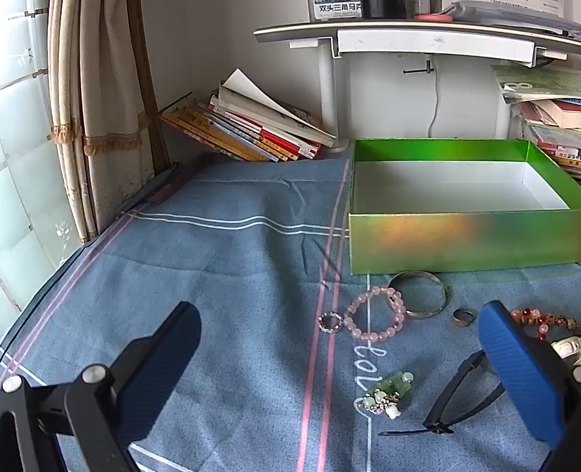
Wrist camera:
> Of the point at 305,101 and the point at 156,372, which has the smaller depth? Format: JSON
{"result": "point at 156,372"}
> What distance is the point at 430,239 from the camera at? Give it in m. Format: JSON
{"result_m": 0.298}
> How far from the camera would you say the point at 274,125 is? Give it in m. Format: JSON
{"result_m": 0.542}
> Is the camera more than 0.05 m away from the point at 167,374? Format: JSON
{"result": true}
